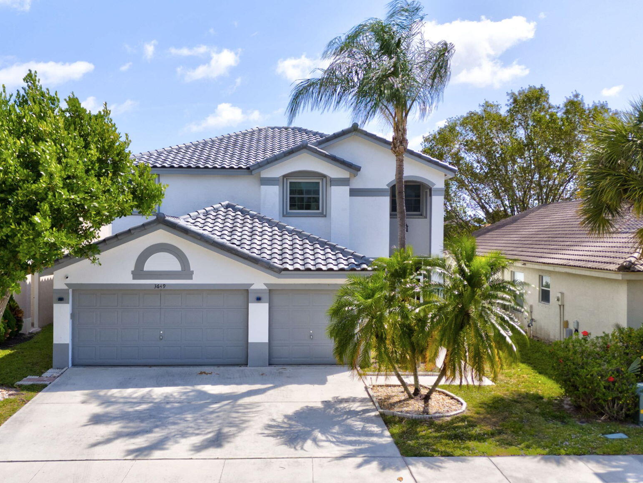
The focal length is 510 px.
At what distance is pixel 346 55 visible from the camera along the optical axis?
1466 centimetres

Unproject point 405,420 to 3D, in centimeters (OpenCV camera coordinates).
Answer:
(152, 325, 939)

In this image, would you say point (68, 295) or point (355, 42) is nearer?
point (68, 295)

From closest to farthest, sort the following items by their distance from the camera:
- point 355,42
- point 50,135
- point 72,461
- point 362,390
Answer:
point 72,461 < point 50,135 < point 362,390 < point 355,42

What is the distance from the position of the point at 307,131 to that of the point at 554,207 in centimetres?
1191

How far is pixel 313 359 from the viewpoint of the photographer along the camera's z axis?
42.9ft

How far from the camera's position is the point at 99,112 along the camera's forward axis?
1032cm

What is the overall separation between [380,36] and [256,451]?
1152 cm

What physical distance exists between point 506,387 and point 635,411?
8.55ft

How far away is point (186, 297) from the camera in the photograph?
1278 cm

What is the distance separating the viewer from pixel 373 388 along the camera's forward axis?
11281 millimetres

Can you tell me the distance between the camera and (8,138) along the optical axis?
858cm

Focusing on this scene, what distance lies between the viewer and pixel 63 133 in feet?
30.3

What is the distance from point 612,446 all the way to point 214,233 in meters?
9.84

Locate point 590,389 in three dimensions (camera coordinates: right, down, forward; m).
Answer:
(4.90, 2.71, 9.63)

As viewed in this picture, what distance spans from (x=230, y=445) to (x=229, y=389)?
2970 millimetres

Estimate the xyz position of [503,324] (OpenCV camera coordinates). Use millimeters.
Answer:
(3170, 1454, 9124)

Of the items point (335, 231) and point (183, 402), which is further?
point (335, 231)

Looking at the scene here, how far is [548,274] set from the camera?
17165 mm

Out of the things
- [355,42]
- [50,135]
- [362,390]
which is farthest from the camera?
[355,42]

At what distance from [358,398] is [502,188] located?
25.2 metres

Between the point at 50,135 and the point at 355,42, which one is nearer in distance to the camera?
the point at 50,135

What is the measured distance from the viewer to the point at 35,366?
1261 cm
